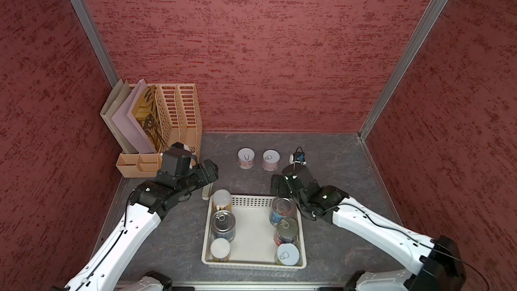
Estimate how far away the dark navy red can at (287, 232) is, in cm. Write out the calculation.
Actual size: about 8.1 cm
Opposite edges: (275, 232), (299, 232)
Size in pixels = 299 - 275 = 24 px
Focal length: about 230 px
Distance = focal length * actual size / size in pixels = 230 * 8.1 / 24 = 77.6 cm
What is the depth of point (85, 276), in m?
0.401
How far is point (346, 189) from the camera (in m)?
1.025
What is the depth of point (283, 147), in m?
1.181
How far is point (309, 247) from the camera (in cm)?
86.6
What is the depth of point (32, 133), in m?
0.631
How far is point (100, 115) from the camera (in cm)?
86.6
